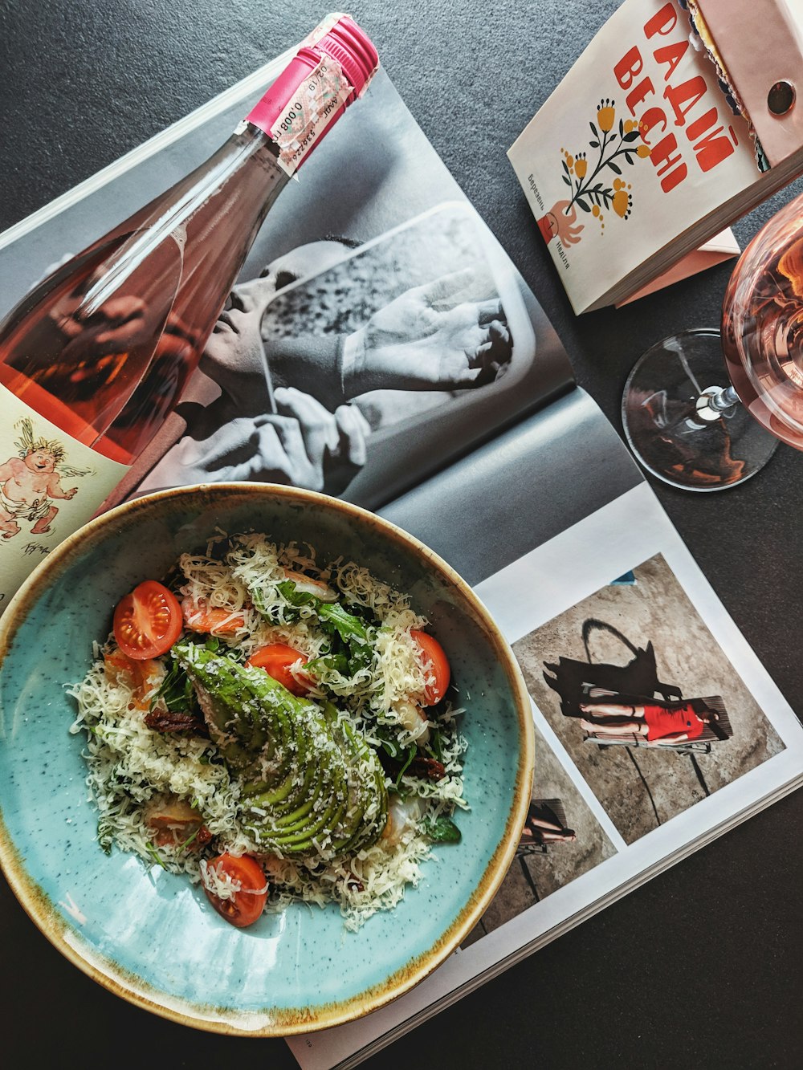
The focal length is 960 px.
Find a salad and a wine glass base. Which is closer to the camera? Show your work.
Salad: pixel (273, 730), depth: about 38.5 cm
Wine glass base: pixel (680, 421), depth: about 48.2 cm
Comparison: 38.5 < 48.2
Closer to the camera: salad
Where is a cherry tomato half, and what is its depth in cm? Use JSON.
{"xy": [147, 620], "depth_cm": 40.9}
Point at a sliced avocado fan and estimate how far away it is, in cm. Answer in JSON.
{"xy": [289, 761], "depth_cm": 38.7}
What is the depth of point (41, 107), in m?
0.459
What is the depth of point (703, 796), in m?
0.472
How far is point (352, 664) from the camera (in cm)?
40.5
